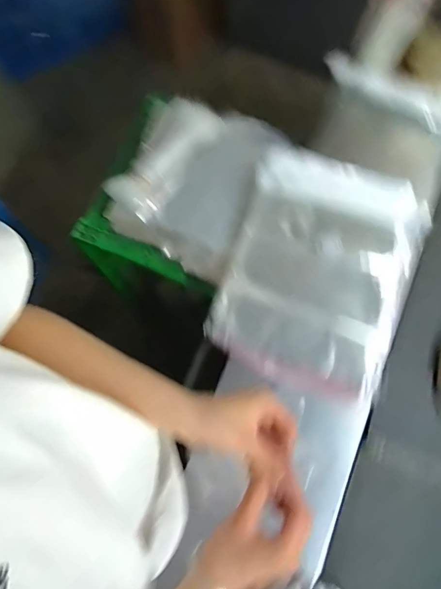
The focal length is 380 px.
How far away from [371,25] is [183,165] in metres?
0.42

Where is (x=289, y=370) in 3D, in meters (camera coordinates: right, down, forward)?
(0.112, 0.124, 0.623)

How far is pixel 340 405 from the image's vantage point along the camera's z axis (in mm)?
593

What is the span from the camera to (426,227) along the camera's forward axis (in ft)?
2.26

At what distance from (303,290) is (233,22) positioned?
201.8 centimetres

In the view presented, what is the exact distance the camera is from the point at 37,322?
14.19 inches

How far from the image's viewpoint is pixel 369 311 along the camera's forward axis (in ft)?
2.10

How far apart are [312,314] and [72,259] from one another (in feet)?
3.40

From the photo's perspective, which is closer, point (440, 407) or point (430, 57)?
point (440, 407)

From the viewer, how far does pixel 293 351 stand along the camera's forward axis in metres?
0.63

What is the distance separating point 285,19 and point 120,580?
238.9 cm

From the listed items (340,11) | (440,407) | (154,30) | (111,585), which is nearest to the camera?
(111,585)

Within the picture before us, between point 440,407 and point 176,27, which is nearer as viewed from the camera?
point 440,407

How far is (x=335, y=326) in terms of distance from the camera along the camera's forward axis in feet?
2.10

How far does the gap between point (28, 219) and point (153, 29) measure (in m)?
1.48

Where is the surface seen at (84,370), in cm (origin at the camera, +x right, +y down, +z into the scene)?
(-12.9, 7.2, 36.3)

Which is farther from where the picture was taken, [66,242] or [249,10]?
[249,10]

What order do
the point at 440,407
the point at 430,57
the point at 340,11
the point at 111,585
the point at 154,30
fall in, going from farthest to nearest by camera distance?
the point at 154,30
the point at 340,11
the point at 430,57
the point at 440,407
the point at 111,585

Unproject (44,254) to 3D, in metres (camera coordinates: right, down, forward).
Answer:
(-0.627, -0.143, 1.361)

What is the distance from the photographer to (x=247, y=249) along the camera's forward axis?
0.67 m

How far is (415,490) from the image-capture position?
0.60 meters

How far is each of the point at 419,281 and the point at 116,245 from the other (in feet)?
2.08

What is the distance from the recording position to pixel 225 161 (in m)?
0.83
